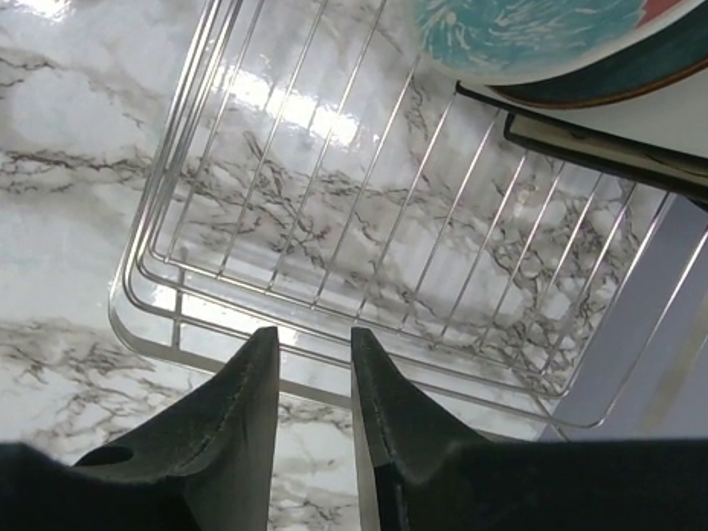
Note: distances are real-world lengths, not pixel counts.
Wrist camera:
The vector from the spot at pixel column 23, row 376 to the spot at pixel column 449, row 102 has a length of 303 millimetres.
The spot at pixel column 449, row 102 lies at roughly 369 millimetres from the camera.
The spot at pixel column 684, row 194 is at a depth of 264 millimetres.
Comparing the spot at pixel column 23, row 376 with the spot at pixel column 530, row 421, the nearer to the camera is the spot at pixel column 23, row 376.
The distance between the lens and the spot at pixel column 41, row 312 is 338 millimetres.
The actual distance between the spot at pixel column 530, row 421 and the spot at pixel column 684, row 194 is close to 256 millimetres.
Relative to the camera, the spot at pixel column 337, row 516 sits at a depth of 442 millimetres.
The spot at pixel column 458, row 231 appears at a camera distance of 400 millimetres.
